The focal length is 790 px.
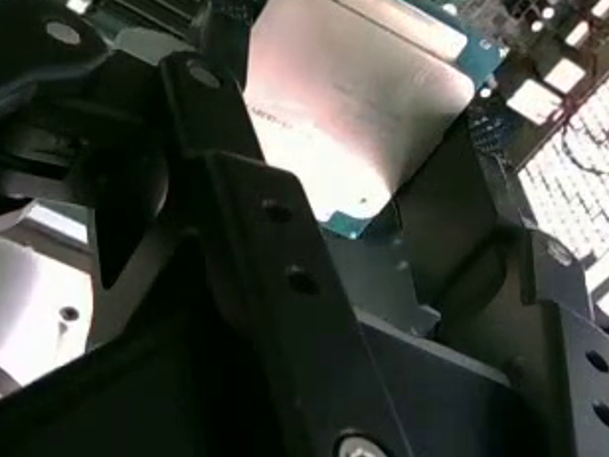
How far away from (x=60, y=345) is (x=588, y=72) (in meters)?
0.34

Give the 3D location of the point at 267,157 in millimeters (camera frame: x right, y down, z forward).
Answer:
(-7, -14, 149)

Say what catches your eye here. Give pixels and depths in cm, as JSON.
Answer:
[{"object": "cpu", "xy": [347, 76], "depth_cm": 14.3}]

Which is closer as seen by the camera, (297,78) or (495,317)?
(495,317)

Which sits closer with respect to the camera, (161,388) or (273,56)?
(161,388)

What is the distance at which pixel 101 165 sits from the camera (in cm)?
10.8

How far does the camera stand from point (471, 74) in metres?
0.14

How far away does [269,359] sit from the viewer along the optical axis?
0.07 metres

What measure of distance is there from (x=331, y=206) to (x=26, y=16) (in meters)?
0.07

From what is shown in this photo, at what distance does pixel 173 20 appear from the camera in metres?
0.37

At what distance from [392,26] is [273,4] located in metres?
0.02

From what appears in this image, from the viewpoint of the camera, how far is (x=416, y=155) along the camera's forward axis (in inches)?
5.98

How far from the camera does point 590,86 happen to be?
367mm

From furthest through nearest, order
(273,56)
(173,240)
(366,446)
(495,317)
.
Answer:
(273,56)
(495,317)
(173,240)
(366,446)

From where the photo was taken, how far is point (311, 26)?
13.6 centimetres

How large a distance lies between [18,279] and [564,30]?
32.7 centimetres

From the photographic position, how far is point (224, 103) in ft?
0.34

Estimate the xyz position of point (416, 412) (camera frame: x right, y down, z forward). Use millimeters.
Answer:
(11, 18, 82)
